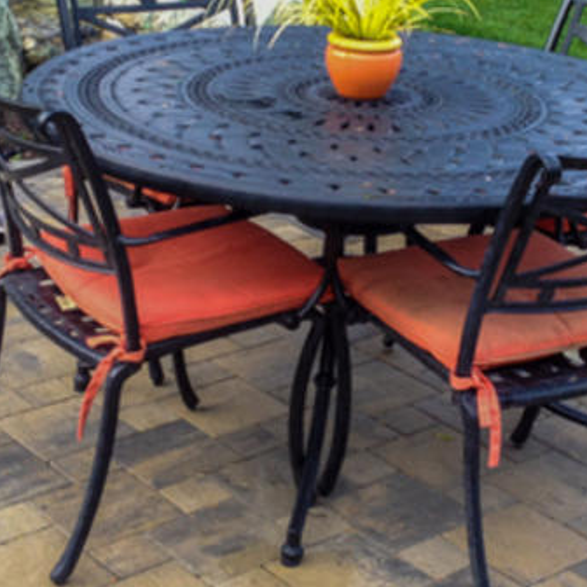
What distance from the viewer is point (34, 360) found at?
134 inches

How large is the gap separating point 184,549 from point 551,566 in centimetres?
73

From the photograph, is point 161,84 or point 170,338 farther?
point 161,84

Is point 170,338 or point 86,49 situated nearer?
point 170,338

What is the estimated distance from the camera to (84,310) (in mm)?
2631

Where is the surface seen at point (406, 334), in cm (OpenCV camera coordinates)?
(22, 8, 257)

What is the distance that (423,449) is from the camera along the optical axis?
10.0ft

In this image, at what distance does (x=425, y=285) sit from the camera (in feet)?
8.91

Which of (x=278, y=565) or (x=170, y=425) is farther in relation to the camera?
(x=170, y=425)

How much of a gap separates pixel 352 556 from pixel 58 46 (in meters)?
4.30

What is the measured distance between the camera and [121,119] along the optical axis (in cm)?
273

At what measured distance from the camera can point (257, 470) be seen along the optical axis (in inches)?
116

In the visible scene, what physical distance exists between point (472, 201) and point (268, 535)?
0.83 meters

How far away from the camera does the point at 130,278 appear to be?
2440 millimetres

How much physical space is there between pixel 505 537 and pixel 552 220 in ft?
2.49

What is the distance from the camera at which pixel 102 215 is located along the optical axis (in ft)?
7.84

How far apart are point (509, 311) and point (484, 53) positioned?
4.10 feet

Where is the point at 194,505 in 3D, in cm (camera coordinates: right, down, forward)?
(-21, 44, 280)

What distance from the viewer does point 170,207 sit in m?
3.40

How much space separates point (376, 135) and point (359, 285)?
1.03 feet

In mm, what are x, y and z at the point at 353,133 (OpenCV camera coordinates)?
(125, -333, 2713)
